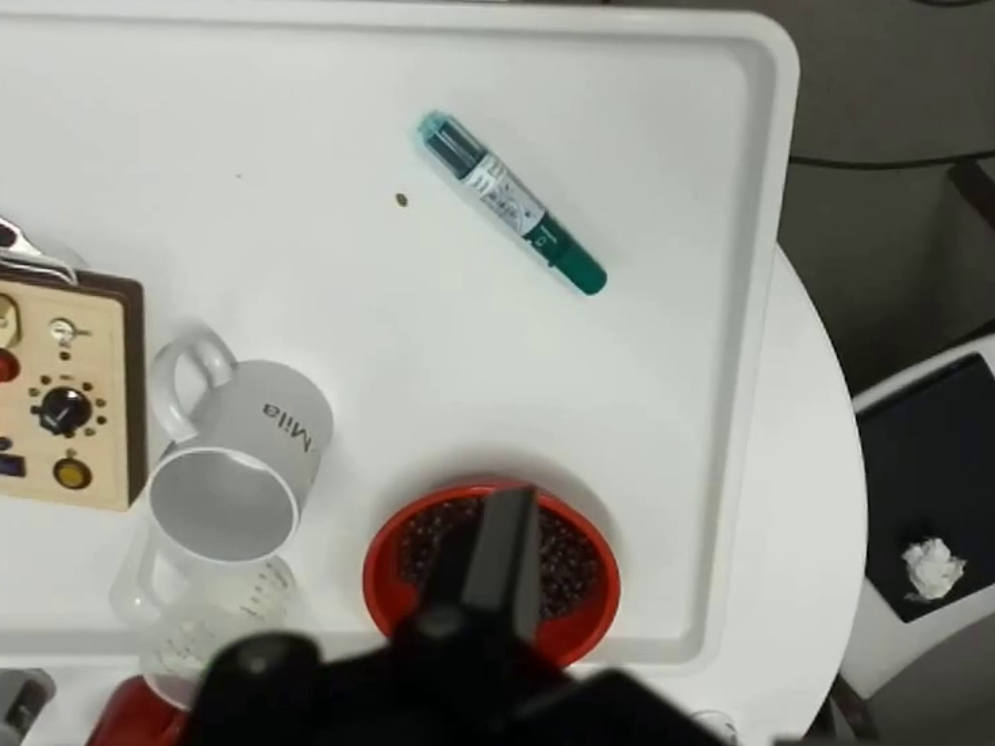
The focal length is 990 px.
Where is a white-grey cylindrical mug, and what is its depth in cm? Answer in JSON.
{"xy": [208, 469], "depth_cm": 58.2}
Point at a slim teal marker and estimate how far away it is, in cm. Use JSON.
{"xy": [479, 169], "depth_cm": 52.5}
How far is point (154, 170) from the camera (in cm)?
54.1
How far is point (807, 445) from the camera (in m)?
0.642
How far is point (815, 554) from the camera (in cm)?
69.0
